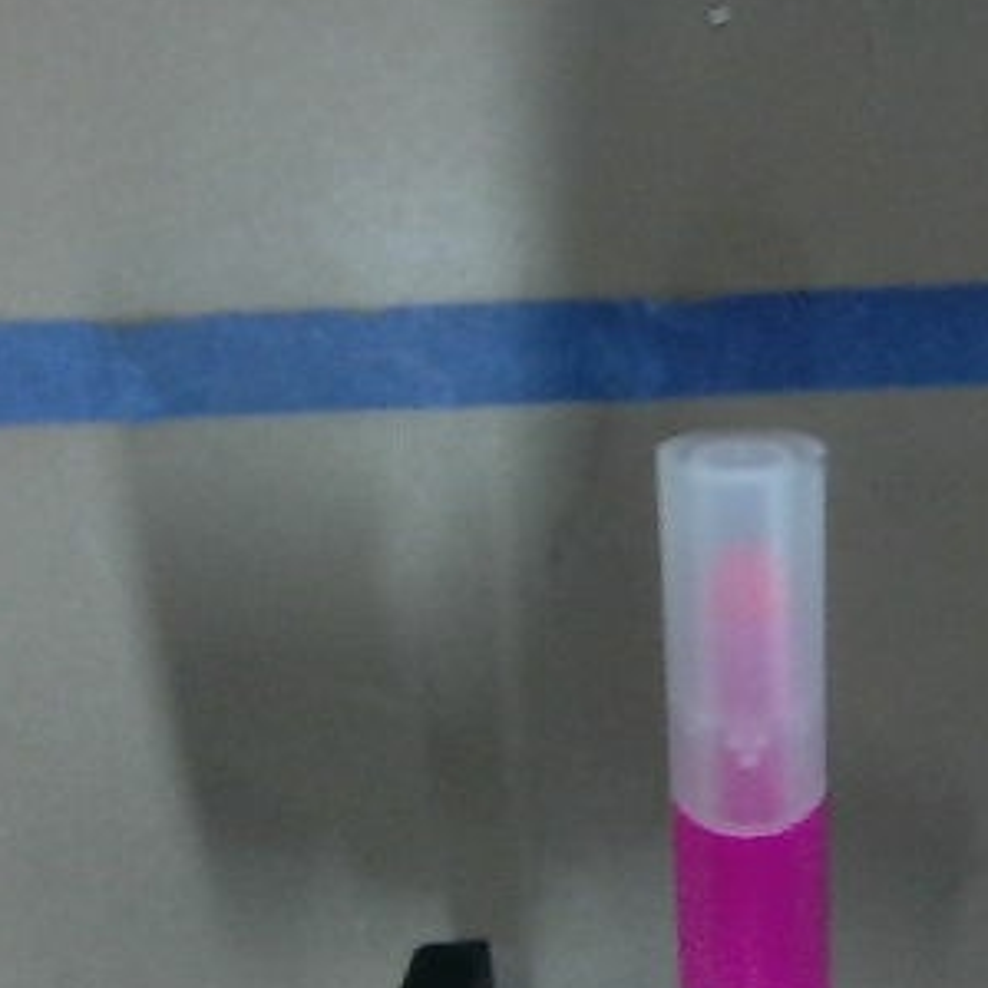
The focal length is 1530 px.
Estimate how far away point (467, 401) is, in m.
0.146
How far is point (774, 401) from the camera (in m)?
0.148
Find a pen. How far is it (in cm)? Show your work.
Location: (738, 490)
Opposite edges: (676, 838), (824, 836)
Span in the image = √((824 − 676)² + (838 − 836)²) = 148 px
Physical span ≈ 1.5 cm
Depth = focal length × physical span ÷ span in the image = 1530 × 1.5 ÷ 148 = 15.5 cm
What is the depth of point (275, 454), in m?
0.147
